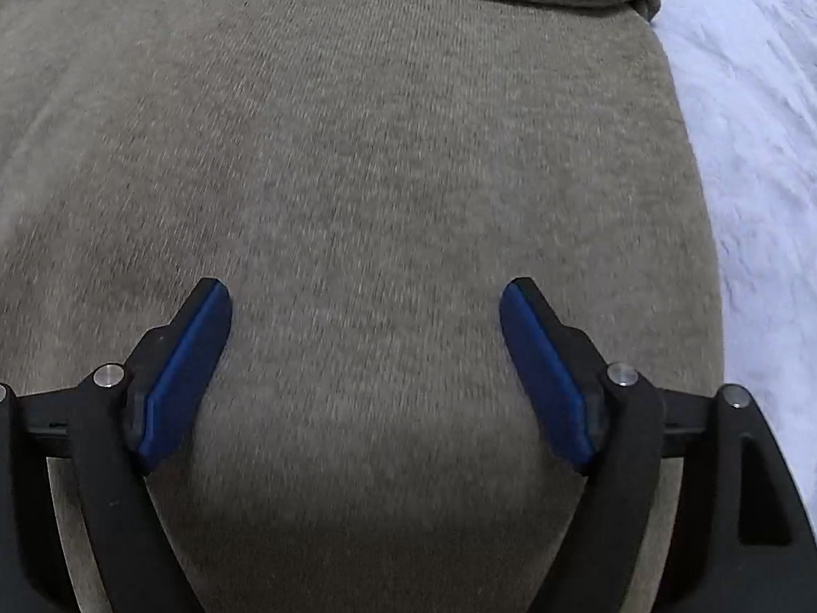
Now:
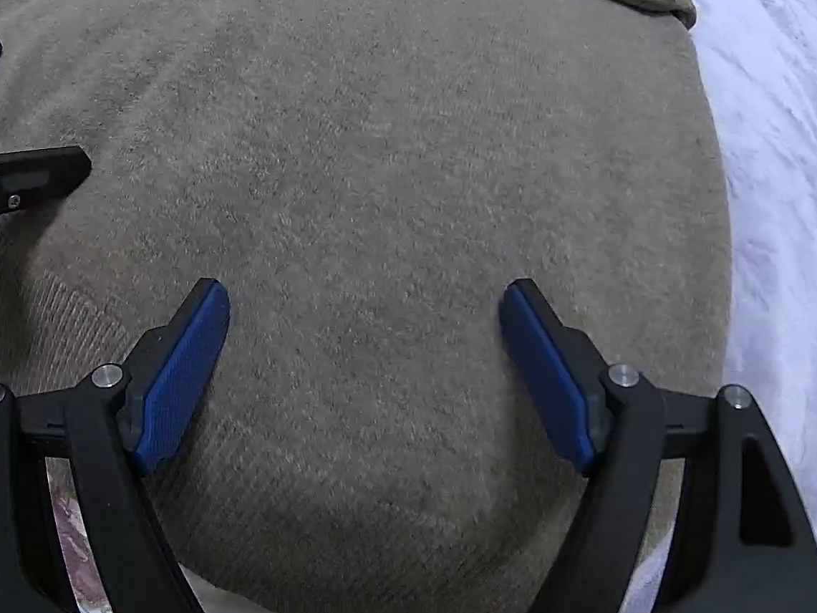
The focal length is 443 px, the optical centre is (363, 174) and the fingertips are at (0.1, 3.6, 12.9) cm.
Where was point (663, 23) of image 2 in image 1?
[619, 24]
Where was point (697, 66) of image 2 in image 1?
[667, 68]
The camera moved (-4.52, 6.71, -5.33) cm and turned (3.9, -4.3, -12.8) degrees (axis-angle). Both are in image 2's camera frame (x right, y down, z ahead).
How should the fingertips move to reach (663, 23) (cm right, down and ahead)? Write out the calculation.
Same point in image 1: (619, 24)
Lens distortion: too large to triangulate
Depth ≈ 21.8 cm
Right of the camera ≈ 18.8 cm
Down from the camera ≈ -9.4 cm
From the fingertips = (right, down, depth) − fingertips = (18.8, -9.4, 21.8) − (0.1, 3.6, 12.9) = (18.7, -13.0, 8.9) cm
Between the fingers? no
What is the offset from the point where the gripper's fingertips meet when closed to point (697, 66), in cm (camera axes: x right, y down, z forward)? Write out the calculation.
Same point in image 1: (667, 68)
Lens distortion: too large to triangulate
Depth ≈ 19.3 cm
Right of the camera ≈ 19.0 cm
Down from the camera ≈ -6.1 cm
From the fingertips = (right, down, depth) − fingertips = (19.0, -6.1, 19.3) − (0.1, 3.6, 12.9) = (18.9, -9.7, 6.4) cm
Between the fingers? no
